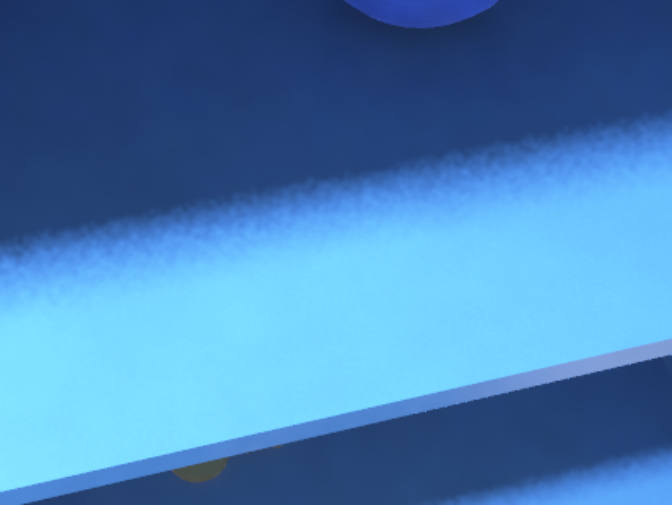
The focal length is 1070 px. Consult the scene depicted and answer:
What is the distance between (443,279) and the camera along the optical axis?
0.255m

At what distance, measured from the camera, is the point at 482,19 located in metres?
0.306

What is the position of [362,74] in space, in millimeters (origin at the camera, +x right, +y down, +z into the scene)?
(7, -49, 293)

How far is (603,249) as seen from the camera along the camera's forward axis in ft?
0.857

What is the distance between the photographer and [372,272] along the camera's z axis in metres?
0.256

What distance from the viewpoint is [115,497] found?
405mm

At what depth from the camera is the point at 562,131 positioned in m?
0.283

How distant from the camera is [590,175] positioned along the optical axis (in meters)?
0.274

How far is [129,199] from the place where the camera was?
0.267 m

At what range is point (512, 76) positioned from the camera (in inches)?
11.56

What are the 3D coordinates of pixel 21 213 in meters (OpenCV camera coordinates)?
(-0.078, -0.010, 0.264)
